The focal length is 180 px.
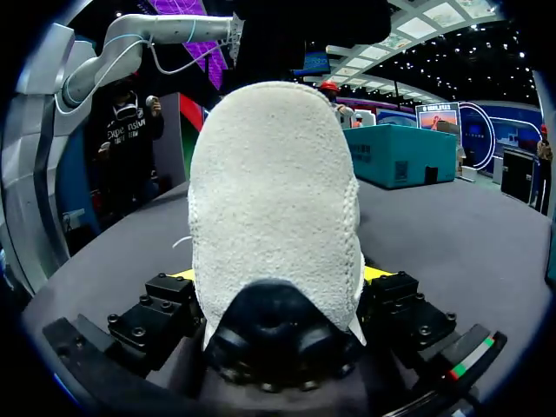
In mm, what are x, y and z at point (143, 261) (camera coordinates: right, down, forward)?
(-165, 73, 166)

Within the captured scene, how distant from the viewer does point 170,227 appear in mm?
262

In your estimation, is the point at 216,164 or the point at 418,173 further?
the point at 418,173

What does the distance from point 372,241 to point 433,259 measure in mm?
73

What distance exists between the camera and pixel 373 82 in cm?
574.9

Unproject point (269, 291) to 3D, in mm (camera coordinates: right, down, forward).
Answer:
(-4, 27, 50)

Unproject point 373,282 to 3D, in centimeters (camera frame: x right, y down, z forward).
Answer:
(4.3, 3.9, 7.2)

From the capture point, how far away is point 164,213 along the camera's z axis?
33.2cm

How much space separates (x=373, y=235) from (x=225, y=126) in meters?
0.195

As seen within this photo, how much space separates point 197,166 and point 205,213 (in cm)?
1.8

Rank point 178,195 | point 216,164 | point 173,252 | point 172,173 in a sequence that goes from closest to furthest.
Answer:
point 216,164
point 173,252
point 178,195
point 172,173

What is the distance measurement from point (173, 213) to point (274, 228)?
35.2cm

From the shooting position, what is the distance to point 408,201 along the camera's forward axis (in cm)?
27.6

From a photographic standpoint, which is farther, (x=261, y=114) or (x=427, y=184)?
(x=427, y=184)

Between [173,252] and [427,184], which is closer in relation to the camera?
[173,252]

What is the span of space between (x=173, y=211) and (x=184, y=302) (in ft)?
1.090

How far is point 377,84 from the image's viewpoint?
5.743 m

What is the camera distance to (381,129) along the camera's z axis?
336mm

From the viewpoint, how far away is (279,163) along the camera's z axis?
58 mm

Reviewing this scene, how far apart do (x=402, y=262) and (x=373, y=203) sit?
0.167 m

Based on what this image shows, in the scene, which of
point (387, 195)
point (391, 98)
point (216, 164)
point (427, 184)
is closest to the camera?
point (216, 164)

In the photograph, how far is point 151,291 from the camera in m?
0.061

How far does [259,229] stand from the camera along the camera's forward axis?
5.5 cm
